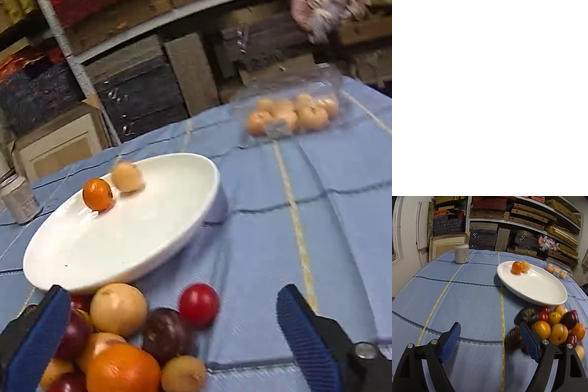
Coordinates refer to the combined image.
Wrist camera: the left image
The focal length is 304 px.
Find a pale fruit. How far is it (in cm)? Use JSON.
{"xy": [126, 177], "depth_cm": 42.4}
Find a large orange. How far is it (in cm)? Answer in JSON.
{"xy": [123, 379], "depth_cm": 15.4}
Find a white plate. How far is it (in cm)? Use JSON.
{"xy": [98, 250], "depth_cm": 35.0}
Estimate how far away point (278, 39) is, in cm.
111.4
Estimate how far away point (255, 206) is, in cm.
30.9
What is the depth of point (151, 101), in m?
1.403
